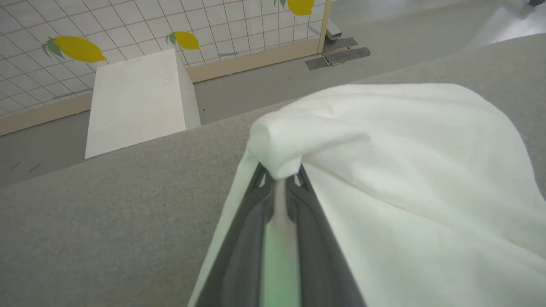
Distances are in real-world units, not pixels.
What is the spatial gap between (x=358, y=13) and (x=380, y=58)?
281 millimetres

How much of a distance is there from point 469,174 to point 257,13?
0.60 meters

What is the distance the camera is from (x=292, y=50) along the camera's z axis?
0.71 meters

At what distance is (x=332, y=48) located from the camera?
777 millimetres

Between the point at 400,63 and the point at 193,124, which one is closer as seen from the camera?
the point at 193,124

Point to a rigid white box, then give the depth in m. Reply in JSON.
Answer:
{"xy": [136, 102], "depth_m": 0.496}

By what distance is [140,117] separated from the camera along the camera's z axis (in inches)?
18.73

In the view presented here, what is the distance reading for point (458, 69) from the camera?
9.40 inches

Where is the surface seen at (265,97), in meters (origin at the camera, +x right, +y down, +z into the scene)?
(-0.019, -0.157, 0.680)

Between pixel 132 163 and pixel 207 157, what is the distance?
7.1cm

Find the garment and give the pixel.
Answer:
(405, 170)

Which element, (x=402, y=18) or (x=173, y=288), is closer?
(x=173, y=288)

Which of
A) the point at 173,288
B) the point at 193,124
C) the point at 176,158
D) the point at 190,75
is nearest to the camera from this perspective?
the point at 173,288

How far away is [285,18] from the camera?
608 millimetres

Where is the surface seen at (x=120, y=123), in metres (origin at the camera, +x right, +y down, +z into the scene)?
(-0.347, -0.053, 0.471)

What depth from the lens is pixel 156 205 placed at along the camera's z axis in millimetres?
162

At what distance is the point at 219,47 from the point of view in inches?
24.56

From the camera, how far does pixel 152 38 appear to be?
542 mm

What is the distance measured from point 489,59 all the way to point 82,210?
46.4 cm
